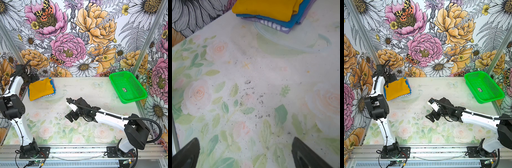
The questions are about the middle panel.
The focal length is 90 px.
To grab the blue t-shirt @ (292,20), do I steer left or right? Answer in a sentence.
Relative to the gripper, the blue t-shirt @ (292,20) is on the right.
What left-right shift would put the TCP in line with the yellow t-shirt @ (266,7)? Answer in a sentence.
The sideways correction needed to align the end effector with the yellow t-shirt @ (266,7) is 7.1cm right.
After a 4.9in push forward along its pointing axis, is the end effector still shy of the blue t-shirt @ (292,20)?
Yes
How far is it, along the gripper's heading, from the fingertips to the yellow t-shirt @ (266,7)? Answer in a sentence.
The forward offset of the yellow t-shirt @ (266,7) from the gripper's fingertips along the tool axis is 31.1cm.
